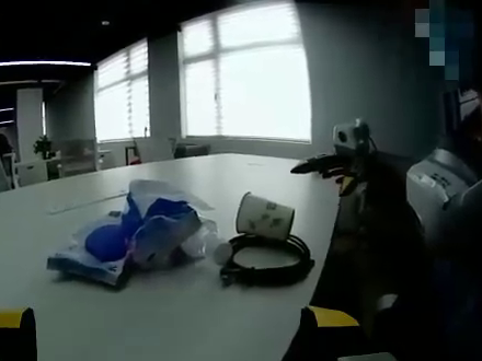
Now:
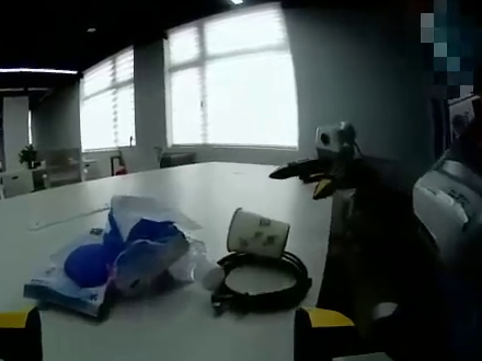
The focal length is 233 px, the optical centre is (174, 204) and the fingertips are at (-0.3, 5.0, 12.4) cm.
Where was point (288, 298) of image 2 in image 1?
[291, 274]
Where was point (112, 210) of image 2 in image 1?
[130, 193]
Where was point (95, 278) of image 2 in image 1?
[115, 254]
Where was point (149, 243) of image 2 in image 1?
[165, 219]
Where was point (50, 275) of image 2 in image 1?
[73, 250]
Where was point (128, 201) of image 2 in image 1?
[145, 184]
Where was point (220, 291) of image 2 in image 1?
[229, 265]
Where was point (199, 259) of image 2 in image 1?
[210, 238]
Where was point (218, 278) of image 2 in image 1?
[227, 254]
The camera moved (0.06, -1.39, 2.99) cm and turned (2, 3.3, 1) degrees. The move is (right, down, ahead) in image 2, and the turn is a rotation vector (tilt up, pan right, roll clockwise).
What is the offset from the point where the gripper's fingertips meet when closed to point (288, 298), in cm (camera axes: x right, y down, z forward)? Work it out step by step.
Match in image 1: (291, 274)
Lens distortion: too large to triangulate
Depth ≈ 23.1 cm
Right of the camera ≈ 13.3 cm
Down from the camera ≈ 11.0 cm
From the fingertips = (right, down, depth) − fingertips = (13.3, 11.0, 23.1) − (-0.3, 5.0, 12.4) = (13.6, 6.0, 10.7) cm
Between the fingers? no
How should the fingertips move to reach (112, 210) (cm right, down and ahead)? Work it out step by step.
Match in image 1: (130, 193)
Lens distortion: small
Without the rotation = (130, 193) rotated by (-2, -3.3, -1) degrees = (116, 202)
Disparity in y = 202 − 210 = -8 px, too small to triangulate
Depth ≈ 33.1 cm
Right of the camera ≈ -9.0 cm
Down from the camera ≈ 0.9 cm
From the fingertips = (right, down, depth) − fingertips = (-9.0, 0.9, 33.1) − (-0.3, 5.0, 12.4) = (-8.7, -4.1, 20.7) cm
Between the fingers? no
